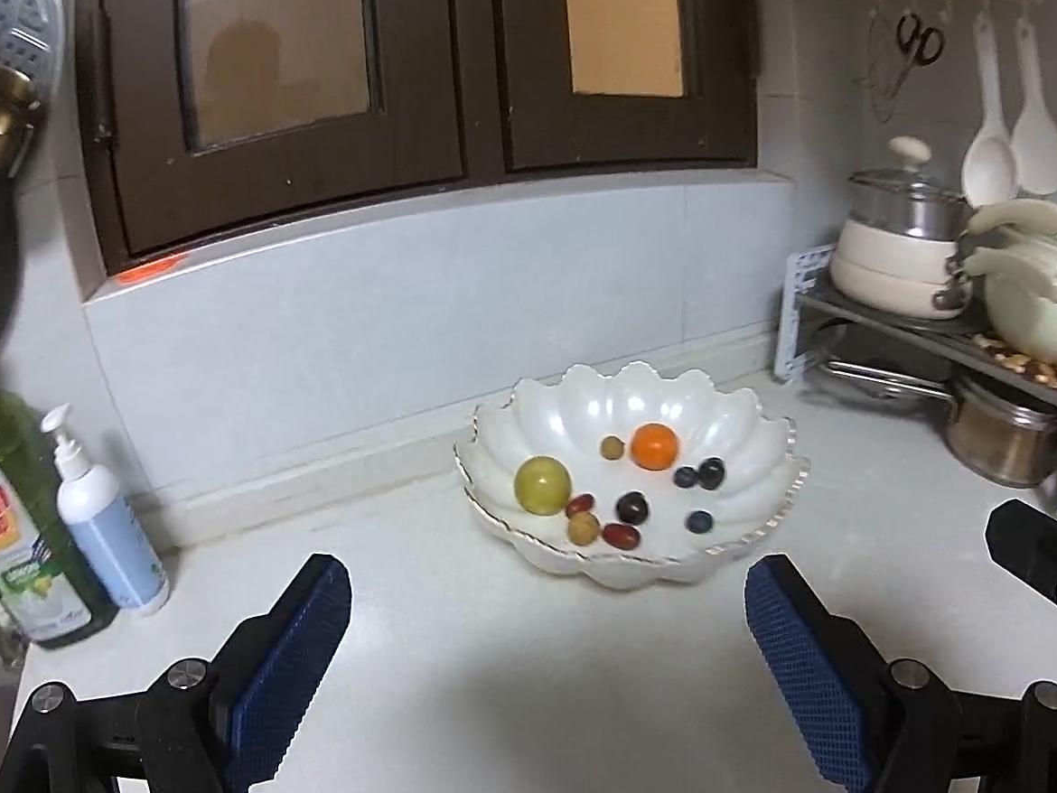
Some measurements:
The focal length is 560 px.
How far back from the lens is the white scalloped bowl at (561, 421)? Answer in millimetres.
540 millimeters
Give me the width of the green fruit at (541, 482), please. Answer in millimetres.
46 millimeters
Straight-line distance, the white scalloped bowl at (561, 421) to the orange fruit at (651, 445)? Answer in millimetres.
95 millimeters
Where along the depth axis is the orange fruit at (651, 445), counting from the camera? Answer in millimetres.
494 millimeters
